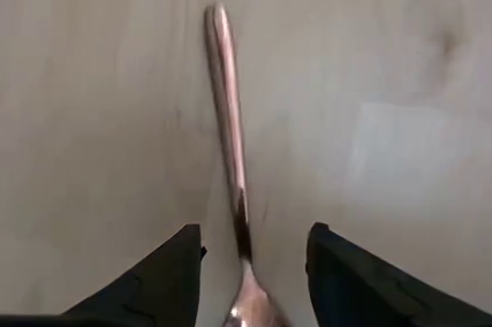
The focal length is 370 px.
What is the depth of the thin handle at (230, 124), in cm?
13.8
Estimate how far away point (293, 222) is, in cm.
13.3
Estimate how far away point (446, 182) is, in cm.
12.7
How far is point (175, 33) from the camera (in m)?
0.14
